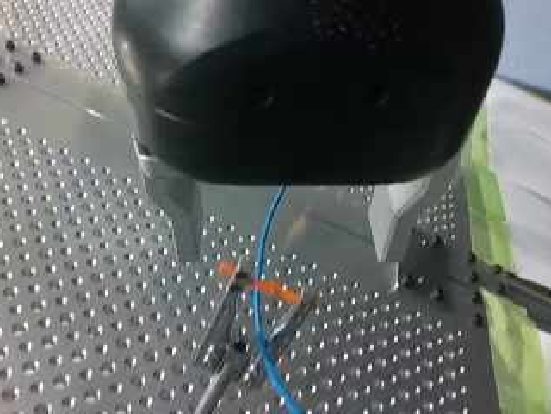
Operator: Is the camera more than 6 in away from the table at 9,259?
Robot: yes
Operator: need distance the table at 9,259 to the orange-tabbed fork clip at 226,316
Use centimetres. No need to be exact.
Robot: Roughly 22 cm in a straight line.
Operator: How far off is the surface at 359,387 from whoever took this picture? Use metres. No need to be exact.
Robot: It's 0.38 m away.
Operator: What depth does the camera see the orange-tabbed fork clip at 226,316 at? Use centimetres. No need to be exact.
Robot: 21 cm or so.
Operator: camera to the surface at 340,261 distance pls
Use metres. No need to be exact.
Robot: Around 0.48 m.
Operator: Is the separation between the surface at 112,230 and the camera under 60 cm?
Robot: yes
